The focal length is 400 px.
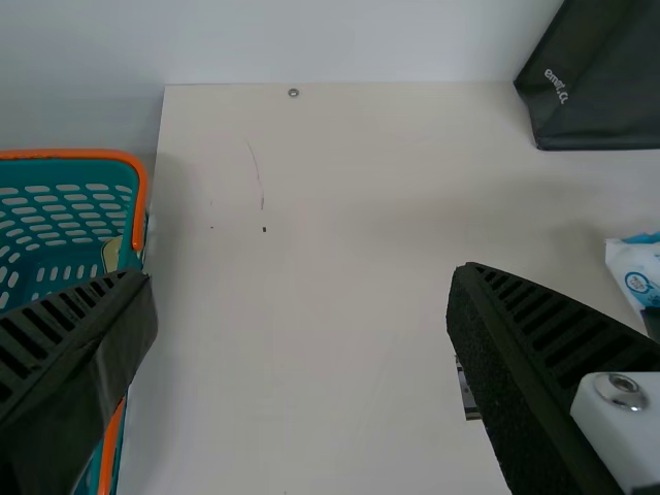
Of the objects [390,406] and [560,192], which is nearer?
[390,406]

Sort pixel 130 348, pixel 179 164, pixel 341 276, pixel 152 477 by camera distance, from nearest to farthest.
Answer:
1. pixel 130 348
2. pixel 152 477
3. pixel 341 276
4. pixel 179 164

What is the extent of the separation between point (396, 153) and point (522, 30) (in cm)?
22.8

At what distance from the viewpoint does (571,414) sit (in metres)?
0.067

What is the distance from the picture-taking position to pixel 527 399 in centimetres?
7.2

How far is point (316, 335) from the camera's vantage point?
0.400 meters

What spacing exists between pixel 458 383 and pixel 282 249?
225mm

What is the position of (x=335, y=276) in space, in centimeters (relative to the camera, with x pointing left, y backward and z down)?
(-0.6, -42.9, 3.8)

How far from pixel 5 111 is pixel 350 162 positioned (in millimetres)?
476

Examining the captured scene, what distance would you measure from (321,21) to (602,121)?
14.60 inches

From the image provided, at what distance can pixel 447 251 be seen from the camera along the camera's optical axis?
45.2cm

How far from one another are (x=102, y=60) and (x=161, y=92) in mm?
76

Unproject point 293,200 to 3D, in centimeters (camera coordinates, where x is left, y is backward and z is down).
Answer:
(4.3, -46.8, -4.7)

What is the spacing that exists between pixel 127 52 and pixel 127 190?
17.3 centimetres

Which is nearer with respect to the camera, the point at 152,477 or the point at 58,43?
the point at 152,477

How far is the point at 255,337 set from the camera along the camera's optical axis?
395 millimetres

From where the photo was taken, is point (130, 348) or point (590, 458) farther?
point (130, 348)

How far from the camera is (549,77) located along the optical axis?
1.655 feet

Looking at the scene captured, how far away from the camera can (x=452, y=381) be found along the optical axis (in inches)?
15.31

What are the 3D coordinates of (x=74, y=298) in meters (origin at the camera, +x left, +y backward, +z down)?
(0.057, -0.090, 0.013)

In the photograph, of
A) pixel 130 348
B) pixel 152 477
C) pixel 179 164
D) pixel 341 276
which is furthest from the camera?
pixel 179 164

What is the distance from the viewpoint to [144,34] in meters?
0.468

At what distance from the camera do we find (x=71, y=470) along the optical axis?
7.3 cm
